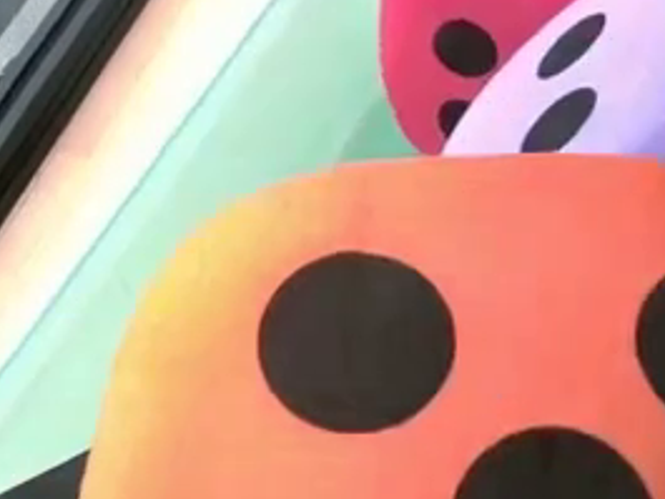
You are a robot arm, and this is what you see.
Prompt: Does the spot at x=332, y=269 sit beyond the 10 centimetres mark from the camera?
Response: no

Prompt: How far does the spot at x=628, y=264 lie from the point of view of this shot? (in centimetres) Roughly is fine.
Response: 7 centimetres, roughly.

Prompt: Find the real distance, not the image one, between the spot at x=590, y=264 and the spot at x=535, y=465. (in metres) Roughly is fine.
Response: Estimated: 0.02 metres.

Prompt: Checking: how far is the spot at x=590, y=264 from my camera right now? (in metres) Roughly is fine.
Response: Estimated at 0.07 metres.

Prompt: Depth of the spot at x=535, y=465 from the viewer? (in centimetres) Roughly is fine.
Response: Somewhere near 6 centimetres.

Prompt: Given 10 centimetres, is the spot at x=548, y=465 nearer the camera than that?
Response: yes

